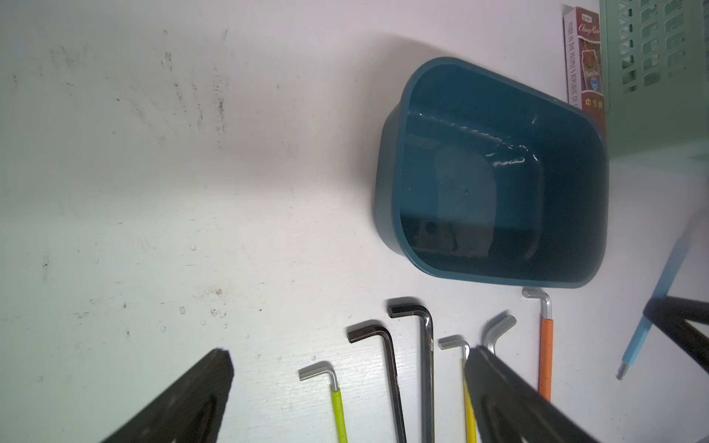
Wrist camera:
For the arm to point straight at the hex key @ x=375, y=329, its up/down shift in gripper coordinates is 10.4 centimeters down.
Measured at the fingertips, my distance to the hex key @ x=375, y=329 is 14.7 centimeters.
